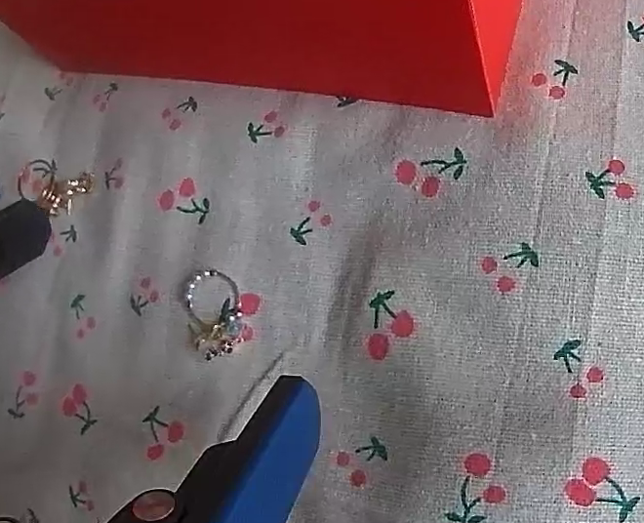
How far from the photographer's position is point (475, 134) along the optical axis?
0.492 feet

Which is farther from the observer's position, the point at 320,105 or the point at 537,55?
the point at 320,105

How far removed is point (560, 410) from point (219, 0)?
0.125 meters

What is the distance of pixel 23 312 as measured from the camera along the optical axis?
0.197m

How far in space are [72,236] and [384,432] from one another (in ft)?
0.406

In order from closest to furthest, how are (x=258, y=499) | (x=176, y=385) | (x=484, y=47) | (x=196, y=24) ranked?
(x=258, y=499), (x=484, y=47), (x=196, y=24), (x=176, y=385)

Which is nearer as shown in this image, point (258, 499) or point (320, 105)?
point (258, 499)

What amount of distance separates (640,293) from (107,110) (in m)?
0.180

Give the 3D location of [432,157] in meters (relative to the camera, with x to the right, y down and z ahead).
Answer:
(0.028, -0.027, 0.153)

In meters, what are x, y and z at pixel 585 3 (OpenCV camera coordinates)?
(0.071, -0.073, 0.146)

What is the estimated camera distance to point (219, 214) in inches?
6.89

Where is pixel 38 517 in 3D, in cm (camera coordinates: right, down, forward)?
(-10.1, 8.3, 17.4)

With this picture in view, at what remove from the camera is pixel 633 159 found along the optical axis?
5.24 inches

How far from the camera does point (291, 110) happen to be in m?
0.173

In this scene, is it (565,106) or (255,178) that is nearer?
(565,106)

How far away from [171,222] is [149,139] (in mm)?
31

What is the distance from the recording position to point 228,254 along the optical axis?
6.74 inches

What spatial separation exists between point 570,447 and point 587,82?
0.094 meters

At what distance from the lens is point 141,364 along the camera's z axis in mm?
175

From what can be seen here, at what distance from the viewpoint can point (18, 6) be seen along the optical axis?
167 mm

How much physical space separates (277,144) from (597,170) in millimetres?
89

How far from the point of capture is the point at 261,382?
160 millimetres

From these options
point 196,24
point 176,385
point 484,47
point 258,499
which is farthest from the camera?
point 176,385
